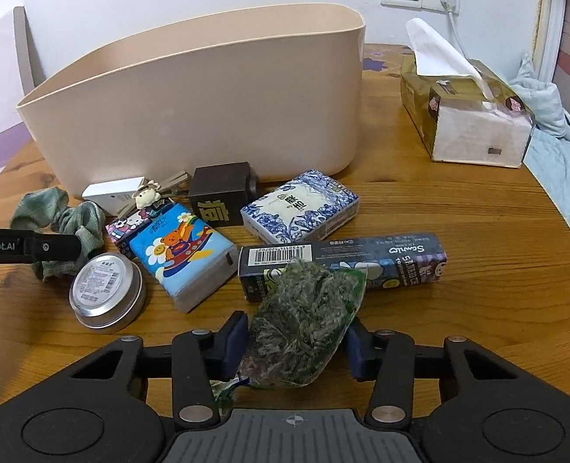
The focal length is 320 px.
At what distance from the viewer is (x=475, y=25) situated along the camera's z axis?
51.1cm

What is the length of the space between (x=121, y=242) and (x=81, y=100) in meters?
0.106

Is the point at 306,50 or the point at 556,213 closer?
the point at 306,50

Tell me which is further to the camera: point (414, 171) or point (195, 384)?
point (414, 171)

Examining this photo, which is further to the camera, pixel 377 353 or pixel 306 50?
pixel 306 50

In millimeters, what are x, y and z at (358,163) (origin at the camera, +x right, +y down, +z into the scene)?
(63, -58, 269)

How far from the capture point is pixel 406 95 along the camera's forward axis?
0.310 metres

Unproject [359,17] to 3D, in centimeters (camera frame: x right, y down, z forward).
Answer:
(5.6, -16.7, 20.8)

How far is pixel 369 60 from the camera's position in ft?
1.590

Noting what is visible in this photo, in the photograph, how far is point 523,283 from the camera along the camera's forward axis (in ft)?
0.550

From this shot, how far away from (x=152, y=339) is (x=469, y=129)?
11.13 inches

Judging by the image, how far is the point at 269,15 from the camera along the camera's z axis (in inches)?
12.20

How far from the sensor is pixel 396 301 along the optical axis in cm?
17.4

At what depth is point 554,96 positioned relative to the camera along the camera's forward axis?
37.5cm

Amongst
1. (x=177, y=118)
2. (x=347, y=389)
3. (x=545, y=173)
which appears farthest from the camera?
(x=545, y=173)

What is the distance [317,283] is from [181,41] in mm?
348

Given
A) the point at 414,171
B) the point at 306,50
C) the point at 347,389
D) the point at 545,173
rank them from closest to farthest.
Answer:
1. the point at 347,389
2. the point at 306,50
3. the point at 414,171
4. the point at 545,173

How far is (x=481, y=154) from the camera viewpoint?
0.247m

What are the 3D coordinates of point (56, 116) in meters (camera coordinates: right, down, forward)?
(-0.173, -0.088, 0.190)

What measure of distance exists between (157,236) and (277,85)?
12.1 cm

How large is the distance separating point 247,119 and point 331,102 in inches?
2.20

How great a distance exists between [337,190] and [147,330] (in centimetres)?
14.9

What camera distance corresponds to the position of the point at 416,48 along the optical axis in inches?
11.60
